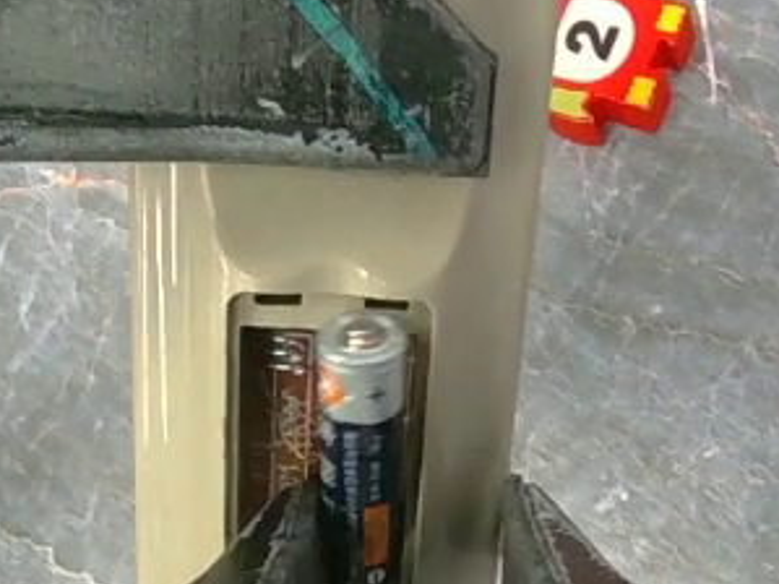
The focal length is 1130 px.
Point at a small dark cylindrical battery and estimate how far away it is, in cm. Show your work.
Location: (360, 348)
Opposite edges: (321, 477), (405, 477)
Apparent size = 405 − 321 = 84 px
True size ≈ 1.0 cm
Distance = focal length × true size / apparent size = 1130 × 1.0 / 84 = 13.5 cm
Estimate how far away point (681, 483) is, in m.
0.329
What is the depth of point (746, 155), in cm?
34.5
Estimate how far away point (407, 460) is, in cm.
14.2
